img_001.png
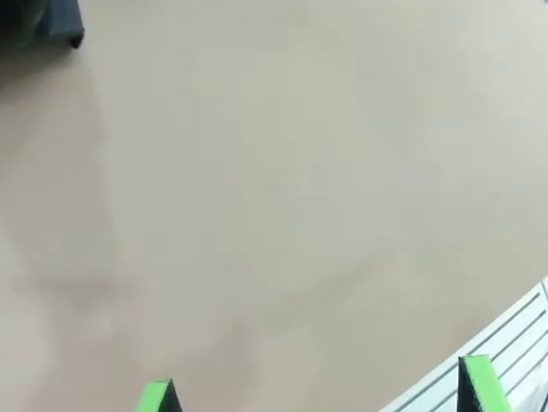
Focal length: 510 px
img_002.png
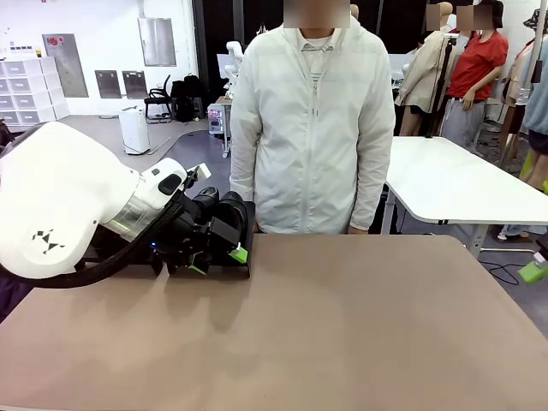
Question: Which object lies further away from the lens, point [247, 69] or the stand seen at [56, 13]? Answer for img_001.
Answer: point [247, 69]

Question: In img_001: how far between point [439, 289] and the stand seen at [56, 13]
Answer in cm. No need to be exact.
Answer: 39 cm

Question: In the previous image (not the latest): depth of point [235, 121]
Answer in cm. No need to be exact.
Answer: 40 cm

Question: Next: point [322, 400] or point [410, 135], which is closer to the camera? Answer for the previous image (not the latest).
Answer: point [322, 400]

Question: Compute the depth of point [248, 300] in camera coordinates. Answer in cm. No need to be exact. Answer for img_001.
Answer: 37 cm

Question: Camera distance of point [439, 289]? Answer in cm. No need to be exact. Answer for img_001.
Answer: 45 cm

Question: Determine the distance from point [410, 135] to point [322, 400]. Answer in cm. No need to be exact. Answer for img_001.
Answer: 26 cm

